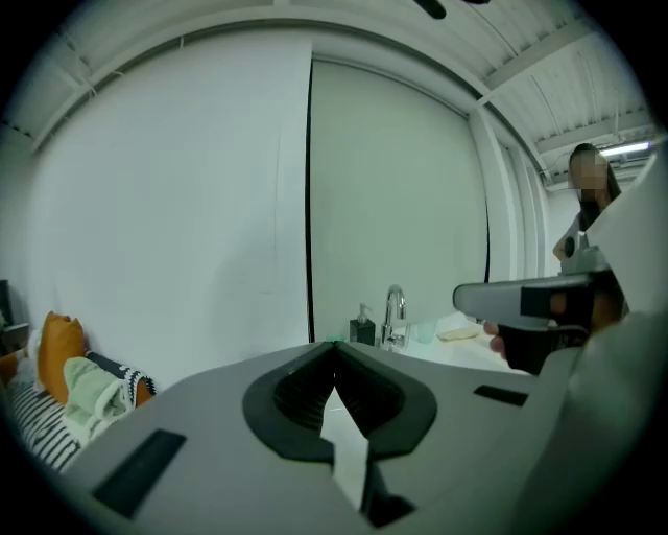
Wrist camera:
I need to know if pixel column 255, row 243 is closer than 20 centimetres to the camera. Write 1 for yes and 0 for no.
0

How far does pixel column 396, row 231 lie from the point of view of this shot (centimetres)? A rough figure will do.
The depth is 79 centimetres.

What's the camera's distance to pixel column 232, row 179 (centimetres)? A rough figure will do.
Roughly 45 centimetres.

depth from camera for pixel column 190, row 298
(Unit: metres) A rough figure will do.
Somewhere near 0.43 metres.

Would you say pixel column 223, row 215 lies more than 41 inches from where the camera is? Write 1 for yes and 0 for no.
0

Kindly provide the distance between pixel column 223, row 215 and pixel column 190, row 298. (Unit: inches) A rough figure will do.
Straight line: 12 inches.

